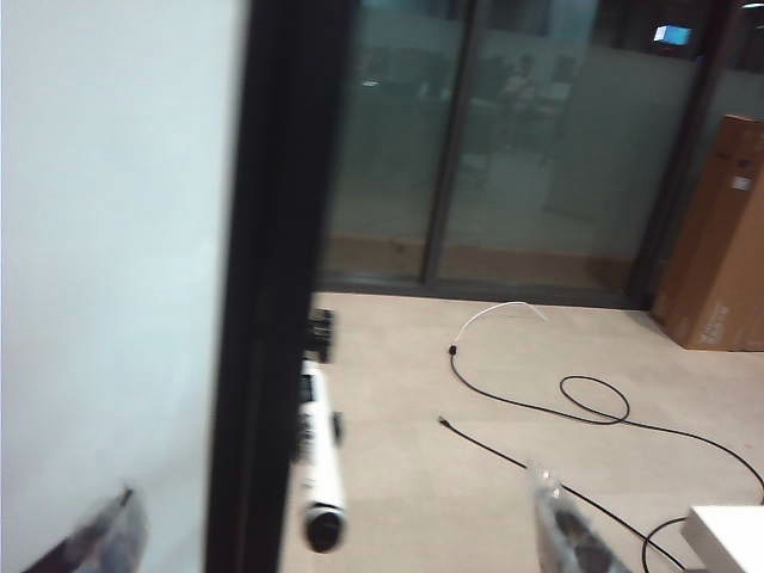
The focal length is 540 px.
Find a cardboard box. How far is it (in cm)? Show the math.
Location: (716, 239)
Edges: (707, 155), (707, 349)
Apparent size = 349 − 155 = 194 px
True size ≈ 89.9 cm
Depth = focal length × true size ÷ apparent size = 540 × 89.9 ÷ 194 = 250.2 cm
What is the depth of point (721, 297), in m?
2.473
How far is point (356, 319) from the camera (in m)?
2.242
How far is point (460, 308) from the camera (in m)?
2.525
